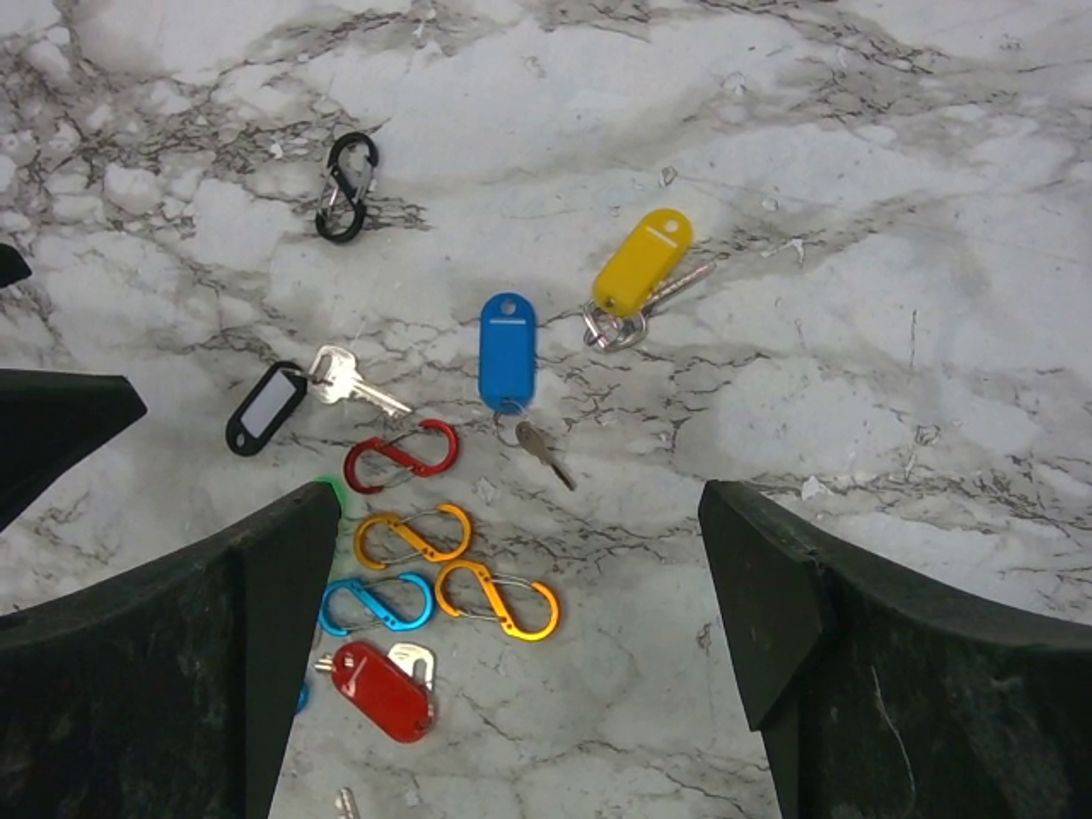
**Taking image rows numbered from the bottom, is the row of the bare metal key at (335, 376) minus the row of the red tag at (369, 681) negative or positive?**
positive

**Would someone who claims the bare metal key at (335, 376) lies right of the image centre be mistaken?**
yes

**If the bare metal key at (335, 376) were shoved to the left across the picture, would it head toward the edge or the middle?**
the edge

